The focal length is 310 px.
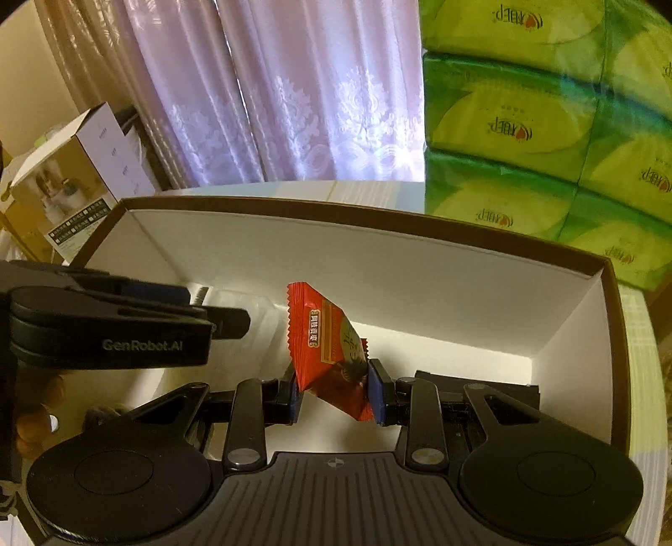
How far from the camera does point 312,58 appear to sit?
35.08 inches

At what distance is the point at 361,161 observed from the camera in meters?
1.215

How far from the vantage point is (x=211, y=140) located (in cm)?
119.7

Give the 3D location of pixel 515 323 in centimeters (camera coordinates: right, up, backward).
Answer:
(11.1, -2.0, -17.0)

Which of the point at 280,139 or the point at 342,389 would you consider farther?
the point at 280,139

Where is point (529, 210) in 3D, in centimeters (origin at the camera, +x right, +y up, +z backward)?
(16.1, 6.7, -21.8)

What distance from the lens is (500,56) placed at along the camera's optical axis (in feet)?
0.467

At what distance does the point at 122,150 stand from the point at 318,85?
34.98 inches

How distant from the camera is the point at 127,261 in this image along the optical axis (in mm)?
231

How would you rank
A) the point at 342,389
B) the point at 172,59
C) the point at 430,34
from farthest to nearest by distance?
the point at 172,59, the point at 430,34, the point at 342,389

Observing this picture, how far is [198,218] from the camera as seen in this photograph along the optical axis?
0.197 metres

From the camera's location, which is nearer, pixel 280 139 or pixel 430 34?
pixel 430 34

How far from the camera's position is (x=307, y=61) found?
901 mm

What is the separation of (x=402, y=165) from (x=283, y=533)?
128.3 centimetres

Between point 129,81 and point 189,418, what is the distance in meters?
1.490

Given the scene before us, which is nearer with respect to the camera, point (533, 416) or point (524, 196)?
point (533, 416)

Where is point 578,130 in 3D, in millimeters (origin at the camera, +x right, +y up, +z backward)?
(170, 112, -149)

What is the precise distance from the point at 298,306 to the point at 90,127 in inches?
14.01

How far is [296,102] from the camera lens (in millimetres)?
1025

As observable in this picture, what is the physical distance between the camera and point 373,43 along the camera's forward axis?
789 mm

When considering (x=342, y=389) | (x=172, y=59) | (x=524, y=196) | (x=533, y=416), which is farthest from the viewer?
(x=172, y=59)

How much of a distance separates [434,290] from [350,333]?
72mm

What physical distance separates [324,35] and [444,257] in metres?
1.073
